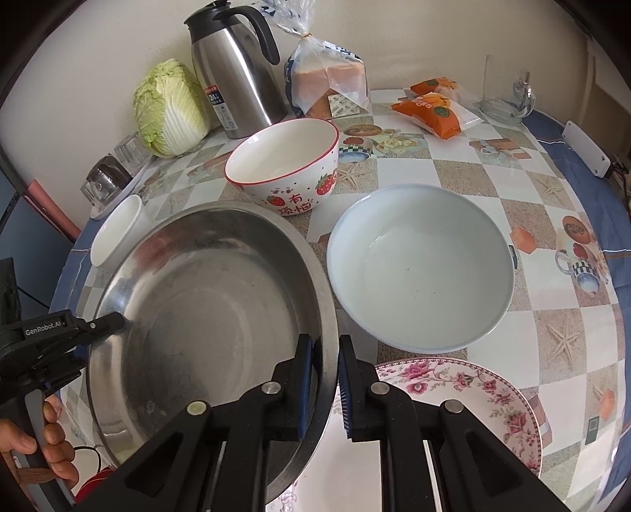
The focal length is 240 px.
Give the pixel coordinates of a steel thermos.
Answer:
(233,66)

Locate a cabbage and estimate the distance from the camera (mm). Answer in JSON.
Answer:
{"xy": [170, 106], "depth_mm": 290}

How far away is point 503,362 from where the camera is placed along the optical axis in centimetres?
13.1

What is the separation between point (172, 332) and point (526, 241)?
1.085 ft

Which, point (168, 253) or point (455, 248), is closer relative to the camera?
point (455, 248)

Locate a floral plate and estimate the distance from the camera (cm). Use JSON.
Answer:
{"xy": [473, 389], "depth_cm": 11.7}

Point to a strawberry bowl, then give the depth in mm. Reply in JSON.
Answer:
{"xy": [284, 166], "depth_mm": 268}

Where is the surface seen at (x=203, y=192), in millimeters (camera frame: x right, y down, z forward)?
(-168, -123, 305)

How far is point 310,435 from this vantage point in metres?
0.089

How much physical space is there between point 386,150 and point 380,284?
18.6 centimetres

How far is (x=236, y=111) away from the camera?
321 millimetres

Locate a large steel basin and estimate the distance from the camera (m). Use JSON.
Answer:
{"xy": [205, 315], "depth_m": 0.174}

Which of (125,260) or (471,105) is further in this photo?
(471,105)

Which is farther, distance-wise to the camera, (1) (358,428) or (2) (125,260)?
(2) (125,260)

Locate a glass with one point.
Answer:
[504, 91]

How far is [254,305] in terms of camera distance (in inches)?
6.59

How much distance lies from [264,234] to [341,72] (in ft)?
0.907

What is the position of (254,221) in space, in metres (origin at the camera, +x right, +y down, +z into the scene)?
(-0.047, -0.040, 0.166)

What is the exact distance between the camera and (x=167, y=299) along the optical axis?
0.191m

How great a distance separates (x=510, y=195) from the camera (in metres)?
0.192

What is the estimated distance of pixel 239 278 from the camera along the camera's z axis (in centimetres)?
18.0

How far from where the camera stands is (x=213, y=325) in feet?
0.553

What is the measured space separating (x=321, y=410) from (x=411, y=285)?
111 mm
